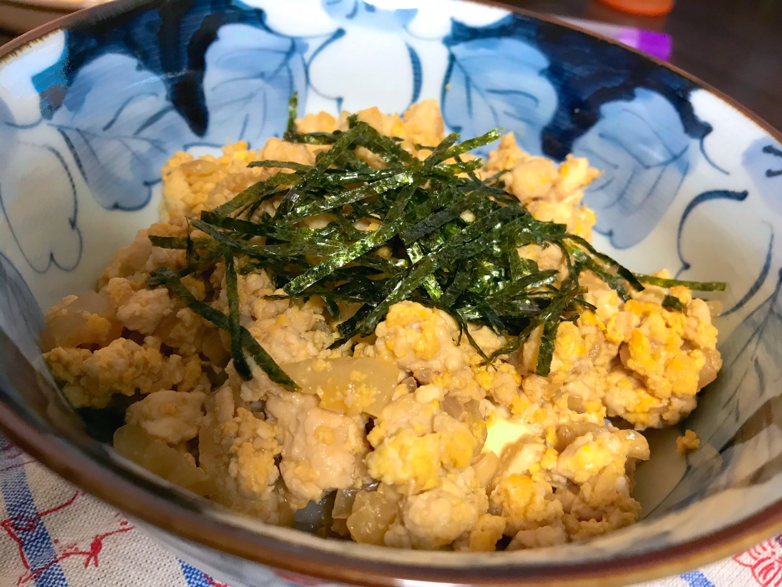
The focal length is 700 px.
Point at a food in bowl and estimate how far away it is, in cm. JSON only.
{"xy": [384, 339], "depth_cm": 11.7}
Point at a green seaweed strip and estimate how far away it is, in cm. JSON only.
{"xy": [223, 325], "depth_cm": 12.1}
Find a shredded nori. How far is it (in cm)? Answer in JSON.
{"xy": [417, 231], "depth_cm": 13.2}
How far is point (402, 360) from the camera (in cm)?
11.7
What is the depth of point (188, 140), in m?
0.164
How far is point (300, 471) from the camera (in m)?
0.110
